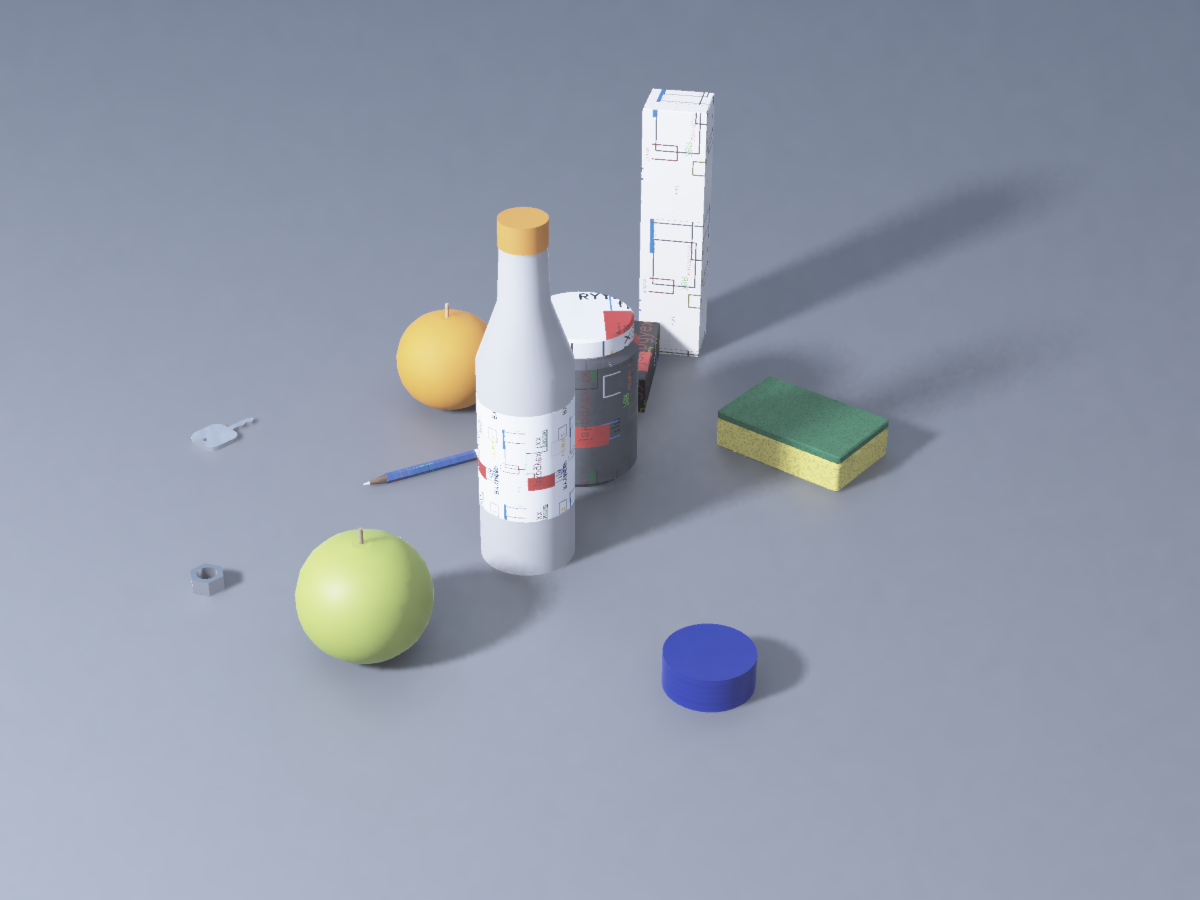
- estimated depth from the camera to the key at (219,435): 5 feet
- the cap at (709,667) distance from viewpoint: 4 feet
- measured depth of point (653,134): 5 feet
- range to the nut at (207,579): 4 feet
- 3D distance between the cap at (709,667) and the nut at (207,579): 1 foot
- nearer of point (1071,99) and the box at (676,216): The box at (676,216)
